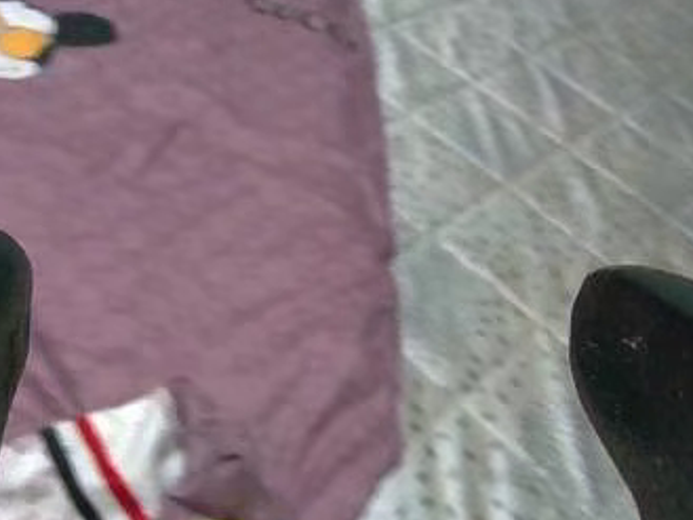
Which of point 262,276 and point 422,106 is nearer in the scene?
point 262,276

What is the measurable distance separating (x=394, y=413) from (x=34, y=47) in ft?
1.134

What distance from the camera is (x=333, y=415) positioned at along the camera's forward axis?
44.3 centimetres

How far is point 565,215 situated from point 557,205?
0.011 m

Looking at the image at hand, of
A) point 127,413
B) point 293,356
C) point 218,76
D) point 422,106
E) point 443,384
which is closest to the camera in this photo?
point 127,413

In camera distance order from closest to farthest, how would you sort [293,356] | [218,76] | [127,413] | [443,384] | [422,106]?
[127,413] < [293,356] < [443,384] < [218,76] < [422,106]

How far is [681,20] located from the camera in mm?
981

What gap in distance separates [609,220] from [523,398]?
0.213 meters

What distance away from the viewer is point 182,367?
1.426 ft

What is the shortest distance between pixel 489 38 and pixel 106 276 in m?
0.492

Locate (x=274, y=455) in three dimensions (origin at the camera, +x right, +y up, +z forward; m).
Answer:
(-0.035, -0.095, 0.419)

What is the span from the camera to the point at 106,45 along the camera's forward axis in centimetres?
59.2

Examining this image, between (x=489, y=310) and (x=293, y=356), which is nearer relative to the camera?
(x=293, y=356)

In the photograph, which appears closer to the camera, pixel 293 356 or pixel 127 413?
pixel 127 413

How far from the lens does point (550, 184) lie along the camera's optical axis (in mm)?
689

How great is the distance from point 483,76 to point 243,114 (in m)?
0.269

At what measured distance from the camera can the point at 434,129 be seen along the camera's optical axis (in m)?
0.687

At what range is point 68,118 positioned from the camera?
0.532 metres

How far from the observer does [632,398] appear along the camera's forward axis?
93 mm

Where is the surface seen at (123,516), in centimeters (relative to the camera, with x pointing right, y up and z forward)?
(-9.2, -10.6, 34.7)

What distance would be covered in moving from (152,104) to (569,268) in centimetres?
31.3

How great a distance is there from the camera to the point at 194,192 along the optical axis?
1.713ft

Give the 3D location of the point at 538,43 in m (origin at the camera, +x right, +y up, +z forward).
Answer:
(0.183, 0.208, 0.840)
